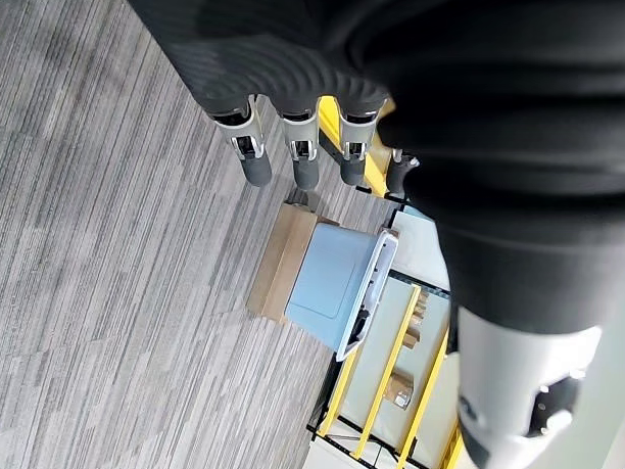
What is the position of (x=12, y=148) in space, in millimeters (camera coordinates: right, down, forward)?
(-430, -123, 479)

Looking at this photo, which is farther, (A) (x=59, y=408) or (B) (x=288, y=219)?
(B) (x=288, y=219)

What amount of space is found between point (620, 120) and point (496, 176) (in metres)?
0.017

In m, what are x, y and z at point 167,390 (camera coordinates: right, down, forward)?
(-0.430, 0.467, 0.951)

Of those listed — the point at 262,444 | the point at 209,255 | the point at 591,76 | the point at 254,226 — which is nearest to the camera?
the point at 591,76

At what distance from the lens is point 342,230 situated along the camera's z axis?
1082 mm

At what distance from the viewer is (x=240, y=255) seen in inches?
40.79

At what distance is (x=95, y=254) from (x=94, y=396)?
1.193 feet

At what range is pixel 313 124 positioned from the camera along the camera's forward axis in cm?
14.9

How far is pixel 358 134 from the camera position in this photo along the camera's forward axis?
6.02 inches

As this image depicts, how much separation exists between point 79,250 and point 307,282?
658mm

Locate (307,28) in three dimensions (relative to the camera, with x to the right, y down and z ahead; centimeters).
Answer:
(-0.1, -4.4, 7.0)

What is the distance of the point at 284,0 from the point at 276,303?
3.637 feet

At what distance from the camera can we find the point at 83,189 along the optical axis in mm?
582

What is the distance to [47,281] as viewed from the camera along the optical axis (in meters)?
0.588

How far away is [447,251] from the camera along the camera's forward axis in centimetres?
6.9

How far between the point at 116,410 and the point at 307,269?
2.143ft

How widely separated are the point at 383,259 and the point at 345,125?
1171 millimetres

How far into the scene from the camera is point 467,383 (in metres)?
0.073

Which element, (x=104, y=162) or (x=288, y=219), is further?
(x=288, y=219)

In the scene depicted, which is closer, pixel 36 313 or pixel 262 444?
pixel 36 313

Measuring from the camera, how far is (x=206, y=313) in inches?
38.78

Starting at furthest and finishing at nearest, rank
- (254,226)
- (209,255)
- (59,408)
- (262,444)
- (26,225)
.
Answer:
1. (262,444)
2. (254,226)
3. (209,255)
4. (59,408)
5. (26,225)
